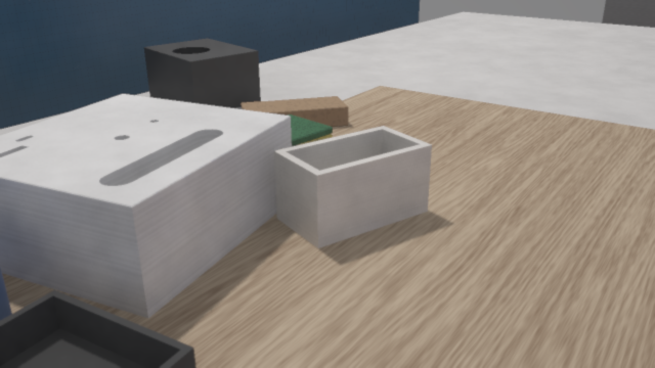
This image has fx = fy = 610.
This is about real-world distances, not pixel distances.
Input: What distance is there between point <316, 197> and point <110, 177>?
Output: 12 centimetres
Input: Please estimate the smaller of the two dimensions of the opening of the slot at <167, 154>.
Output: 2 centimetres
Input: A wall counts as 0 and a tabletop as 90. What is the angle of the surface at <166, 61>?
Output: 0 degrees
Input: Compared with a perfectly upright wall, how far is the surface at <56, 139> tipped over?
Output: 90 degrees
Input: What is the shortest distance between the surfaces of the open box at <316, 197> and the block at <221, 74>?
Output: 26 centimetres
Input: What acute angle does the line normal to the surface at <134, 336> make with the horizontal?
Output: 1 degree
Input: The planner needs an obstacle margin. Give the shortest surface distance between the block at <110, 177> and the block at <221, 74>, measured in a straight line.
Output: 15 centimetres
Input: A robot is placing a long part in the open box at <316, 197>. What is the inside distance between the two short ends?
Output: 8 centimetres
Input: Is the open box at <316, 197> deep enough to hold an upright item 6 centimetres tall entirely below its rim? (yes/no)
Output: no
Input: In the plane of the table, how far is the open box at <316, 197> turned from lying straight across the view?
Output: 34 degrees
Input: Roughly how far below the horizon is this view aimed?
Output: 23 degrees
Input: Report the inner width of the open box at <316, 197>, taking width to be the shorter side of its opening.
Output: 4 centimetres
